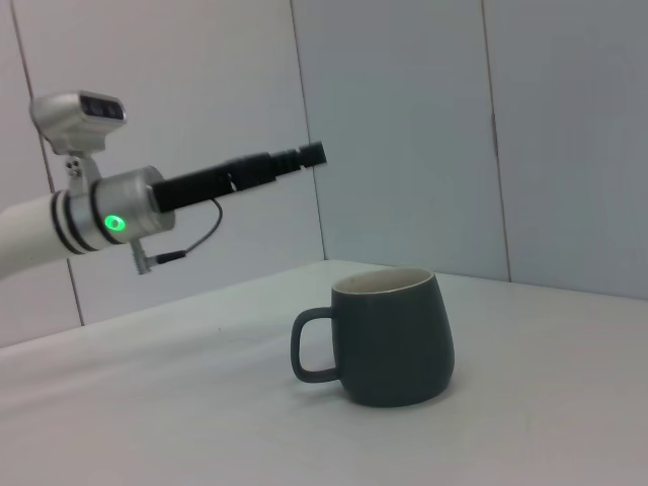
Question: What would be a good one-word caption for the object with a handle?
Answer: Mug

Question: Depth reading at the cup @ (390, 340)? Roughly is fine.
Answer: 0.46 metres

Question: If I'm looking through this camera, how far away is the spot at pixel (160, 414)? Roughly is fine.
Answer: 0.52 metres

Question: Who's farther from the camera here, the spot at pixel (517, 178) or the dark bar @ (253, 172)?
Answer: the spot at pixel (517, 178)

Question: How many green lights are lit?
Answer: Just one

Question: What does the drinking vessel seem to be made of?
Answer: It seems to be made of ceramic.

